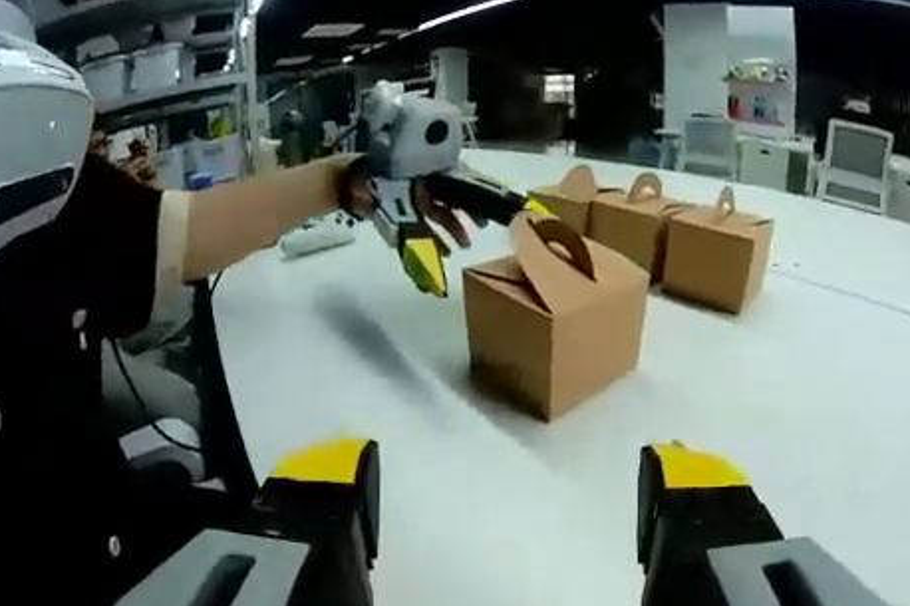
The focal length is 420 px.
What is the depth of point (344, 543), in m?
0.063
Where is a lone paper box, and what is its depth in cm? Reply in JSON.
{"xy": [555, 324], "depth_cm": 24.1}
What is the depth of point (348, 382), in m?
0.302
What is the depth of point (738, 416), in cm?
24.5
